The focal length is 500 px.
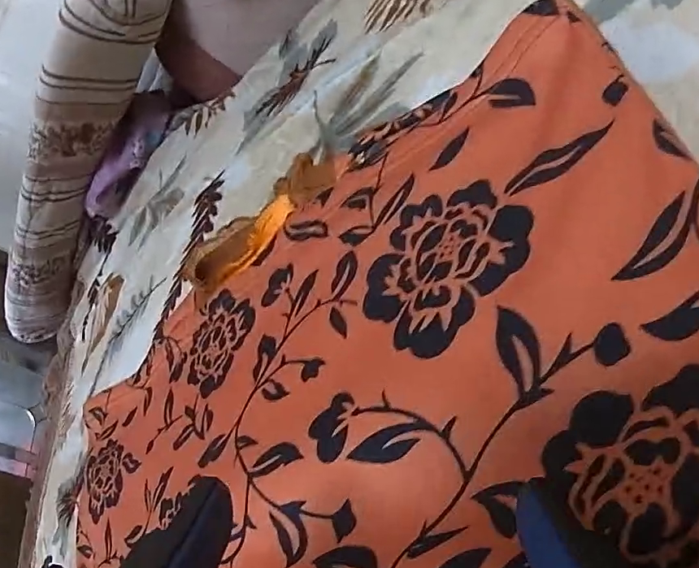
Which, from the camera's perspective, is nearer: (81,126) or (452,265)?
(452,265)

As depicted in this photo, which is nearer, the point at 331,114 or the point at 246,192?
the point at 331,114

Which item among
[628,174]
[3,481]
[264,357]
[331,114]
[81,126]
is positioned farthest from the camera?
[3,481]

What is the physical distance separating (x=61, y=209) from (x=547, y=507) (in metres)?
0.79

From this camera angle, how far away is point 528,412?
131 millimetres

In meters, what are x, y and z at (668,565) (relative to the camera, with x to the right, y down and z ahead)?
(0.070, 0.060, 0.080)

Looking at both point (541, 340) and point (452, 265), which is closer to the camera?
point (541, 340)

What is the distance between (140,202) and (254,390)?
1.919ft

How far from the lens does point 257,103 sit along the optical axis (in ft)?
1.79

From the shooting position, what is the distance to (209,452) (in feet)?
0.79

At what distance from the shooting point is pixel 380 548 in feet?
0.47

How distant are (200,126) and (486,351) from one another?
610 mm

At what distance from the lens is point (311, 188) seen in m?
0.31

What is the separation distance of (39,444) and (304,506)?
1.18 m

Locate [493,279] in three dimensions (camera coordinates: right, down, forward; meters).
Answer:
(0.048, -0.002, 0.162)

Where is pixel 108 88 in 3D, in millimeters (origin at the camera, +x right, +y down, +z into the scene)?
(-316, -267, 571)

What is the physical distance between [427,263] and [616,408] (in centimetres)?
9.8

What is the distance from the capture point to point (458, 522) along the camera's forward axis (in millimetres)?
132

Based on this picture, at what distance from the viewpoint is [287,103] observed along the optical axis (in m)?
0.45

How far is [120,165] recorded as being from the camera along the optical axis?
68.0 centimetres

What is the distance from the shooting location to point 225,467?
218mm

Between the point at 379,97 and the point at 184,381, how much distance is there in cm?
23.6

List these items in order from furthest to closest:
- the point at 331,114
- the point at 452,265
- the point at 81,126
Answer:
the point at 81,126, the point at 331,114, the point at 452,265
